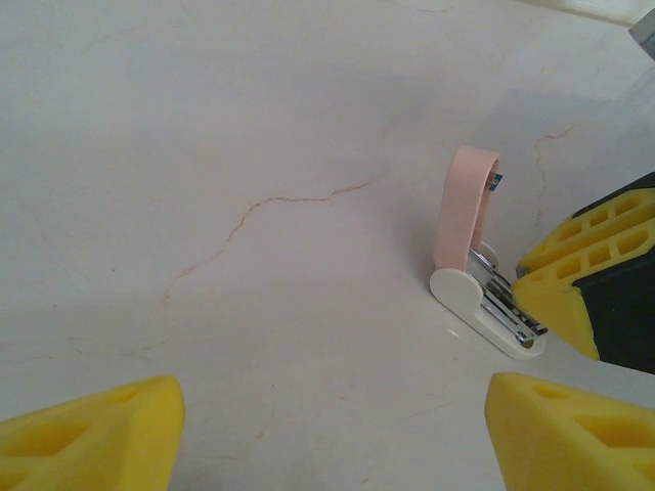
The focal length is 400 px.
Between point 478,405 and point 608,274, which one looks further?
point 478,405

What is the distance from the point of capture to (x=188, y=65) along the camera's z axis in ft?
0.786

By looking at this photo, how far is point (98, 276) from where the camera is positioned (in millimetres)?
158

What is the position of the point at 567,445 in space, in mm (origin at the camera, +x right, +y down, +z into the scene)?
(38, 32, 64)

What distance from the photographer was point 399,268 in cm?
20.6

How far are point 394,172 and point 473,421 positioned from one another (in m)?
0.142

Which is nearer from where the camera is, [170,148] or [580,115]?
[170,148]

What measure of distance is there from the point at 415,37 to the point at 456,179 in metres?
0.240

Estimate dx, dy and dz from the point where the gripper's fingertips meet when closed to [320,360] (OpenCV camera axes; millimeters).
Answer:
(-5, 13, 74)

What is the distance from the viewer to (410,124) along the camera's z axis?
27.6cm

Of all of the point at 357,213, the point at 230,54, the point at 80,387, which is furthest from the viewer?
the point at 230,54

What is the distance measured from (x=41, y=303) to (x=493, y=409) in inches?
6.09

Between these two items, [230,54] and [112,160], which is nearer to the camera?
[112,160]

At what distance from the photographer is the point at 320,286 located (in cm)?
18.6

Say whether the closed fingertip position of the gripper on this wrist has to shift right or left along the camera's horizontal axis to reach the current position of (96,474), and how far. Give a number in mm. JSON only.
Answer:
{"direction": "left", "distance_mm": 38}

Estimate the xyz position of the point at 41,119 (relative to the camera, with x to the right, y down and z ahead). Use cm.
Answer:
(-13.6, -6.0, 18.9)

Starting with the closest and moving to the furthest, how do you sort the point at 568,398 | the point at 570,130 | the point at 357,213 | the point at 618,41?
the point at 568,398 < the point at 357,213 < the point at 570,130 < the point at 618,41

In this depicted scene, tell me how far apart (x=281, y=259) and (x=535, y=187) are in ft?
0.648

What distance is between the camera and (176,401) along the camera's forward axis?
0.300 ft

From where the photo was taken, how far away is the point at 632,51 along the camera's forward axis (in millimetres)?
502

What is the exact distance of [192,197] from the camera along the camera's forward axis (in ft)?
0.627

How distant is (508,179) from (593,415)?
233 millimetres

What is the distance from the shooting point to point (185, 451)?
13.6cm

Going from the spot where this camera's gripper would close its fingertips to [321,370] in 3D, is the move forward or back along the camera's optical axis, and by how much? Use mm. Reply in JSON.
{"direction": "forward", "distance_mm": 72}

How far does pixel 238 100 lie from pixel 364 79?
0.329ft

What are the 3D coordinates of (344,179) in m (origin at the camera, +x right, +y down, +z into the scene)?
(0.009, -0.037, 0.228)

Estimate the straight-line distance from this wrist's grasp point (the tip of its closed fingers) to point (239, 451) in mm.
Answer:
69
